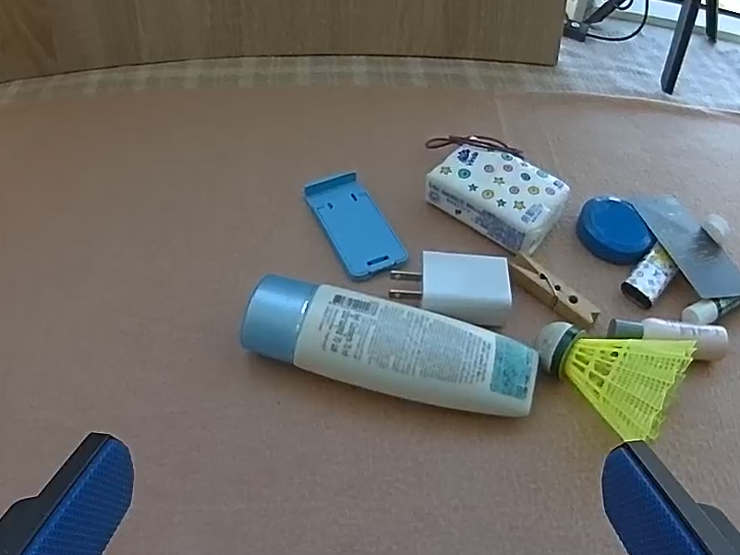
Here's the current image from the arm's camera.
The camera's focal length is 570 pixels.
Question: If a sideways scanning beam hits the blue lid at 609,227 after the light-blue cap at 275,306, is it travelling toward the right or left?
Answer: right

Question: To make the blue lid bump the light-blue cap at 275,306 by a sideways shove, should the shove go leftward or rightward, as the camera sees it?
Answer: leftward

